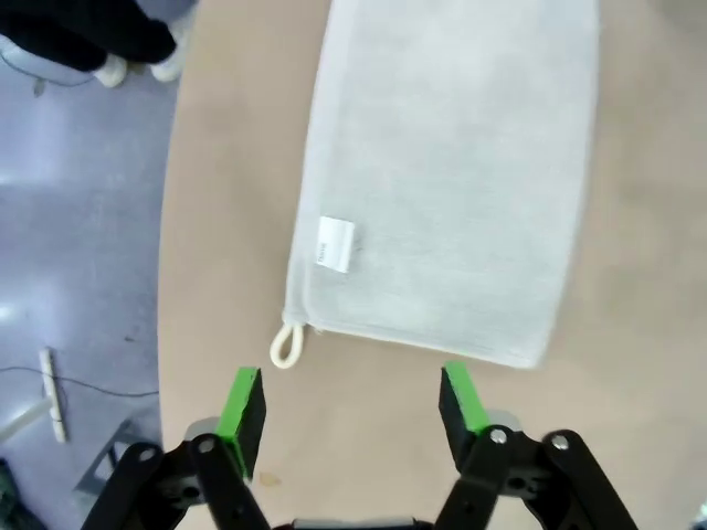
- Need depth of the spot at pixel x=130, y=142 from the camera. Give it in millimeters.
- 1163 mm.
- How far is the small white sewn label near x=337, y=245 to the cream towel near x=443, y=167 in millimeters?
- 84 mm.
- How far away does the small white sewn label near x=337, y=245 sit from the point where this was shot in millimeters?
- 258 mm.
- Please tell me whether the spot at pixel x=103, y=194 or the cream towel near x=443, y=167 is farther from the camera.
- The spot at pixel x=103, y=194.
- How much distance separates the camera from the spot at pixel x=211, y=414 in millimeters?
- 298 mm.
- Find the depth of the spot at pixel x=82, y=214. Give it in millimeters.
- 1238 mm.
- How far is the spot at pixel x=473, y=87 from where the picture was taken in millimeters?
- 227 mm.
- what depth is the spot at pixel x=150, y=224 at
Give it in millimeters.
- 1214 mm.
